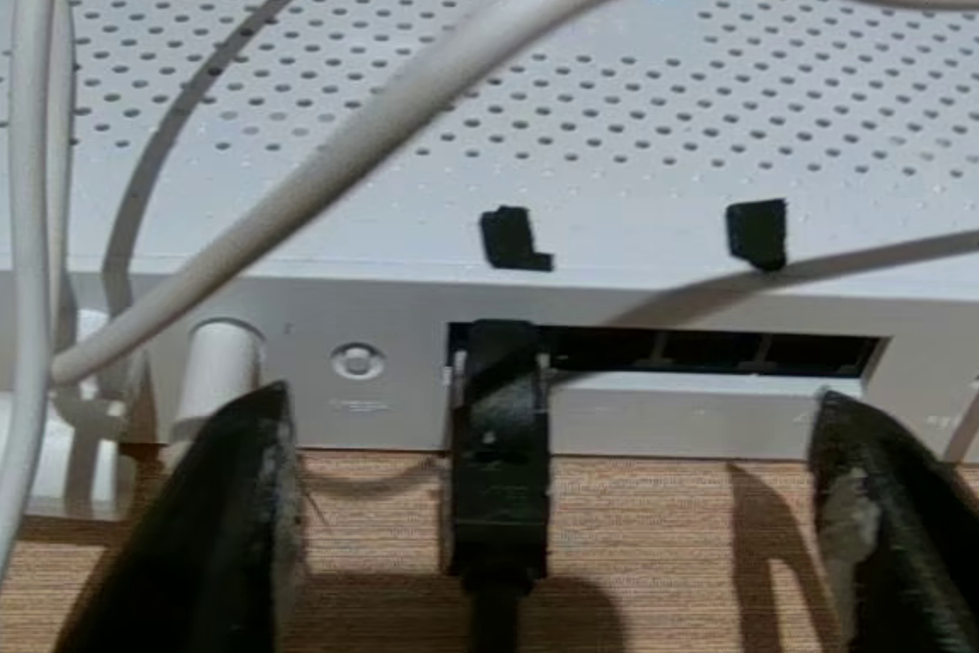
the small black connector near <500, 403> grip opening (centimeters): 1.2
